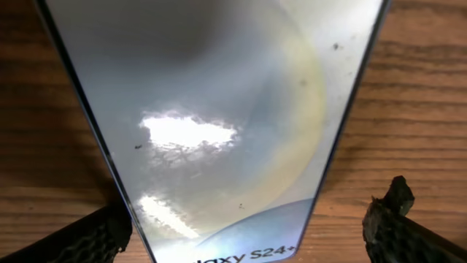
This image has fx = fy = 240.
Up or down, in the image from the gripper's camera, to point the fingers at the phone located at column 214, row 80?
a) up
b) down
a)
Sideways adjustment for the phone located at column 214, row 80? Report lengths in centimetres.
left 0.5 centimetres
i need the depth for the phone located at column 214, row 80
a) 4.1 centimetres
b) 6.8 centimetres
b)
